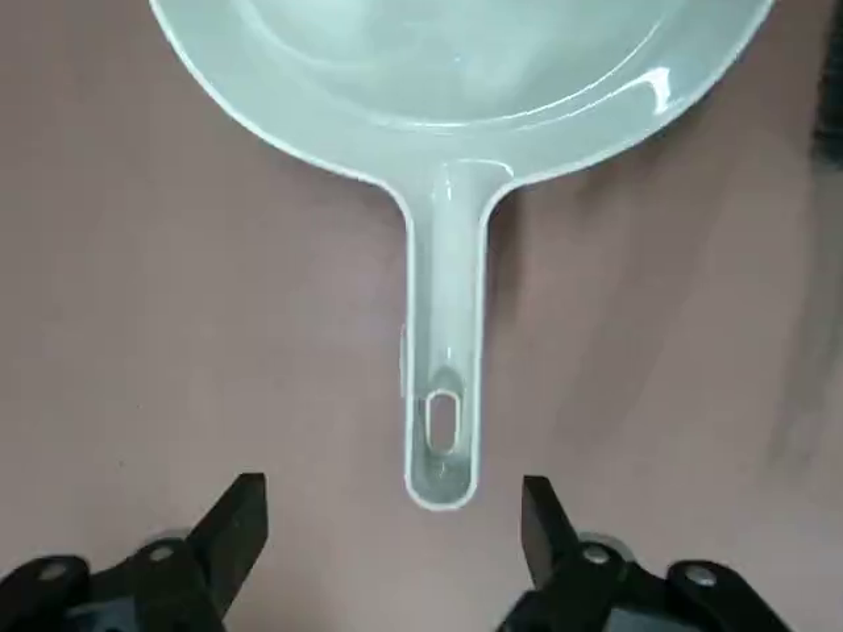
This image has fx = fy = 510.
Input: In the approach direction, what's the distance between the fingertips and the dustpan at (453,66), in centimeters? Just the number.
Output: 7.7
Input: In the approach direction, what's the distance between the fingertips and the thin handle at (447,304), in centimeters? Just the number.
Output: 4.8
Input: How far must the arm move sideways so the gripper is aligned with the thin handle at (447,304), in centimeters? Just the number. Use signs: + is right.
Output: +1.6
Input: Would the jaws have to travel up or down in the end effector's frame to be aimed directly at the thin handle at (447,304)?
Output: up
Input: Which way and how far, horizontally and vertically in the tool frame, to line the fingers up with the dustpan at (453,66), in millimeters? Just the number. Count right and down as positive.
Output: +19, -150
